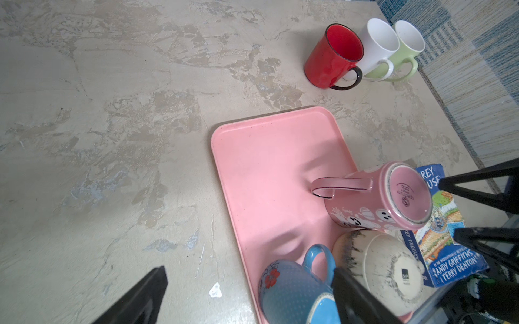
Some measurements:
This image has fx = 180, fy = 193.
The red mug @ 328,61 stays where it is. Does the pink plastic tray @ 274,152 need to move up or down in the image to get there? up
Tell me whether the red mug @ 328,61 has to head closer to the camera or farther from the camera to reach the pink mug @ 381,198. closer
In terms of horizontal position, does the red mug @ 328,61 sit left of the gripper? No.
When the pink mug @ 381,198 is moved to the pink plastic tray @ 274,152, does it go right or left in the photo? left
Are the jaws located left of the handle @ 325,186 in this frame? Yes.
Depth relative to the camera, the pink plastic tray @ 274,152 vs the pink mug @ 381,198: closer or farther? farther
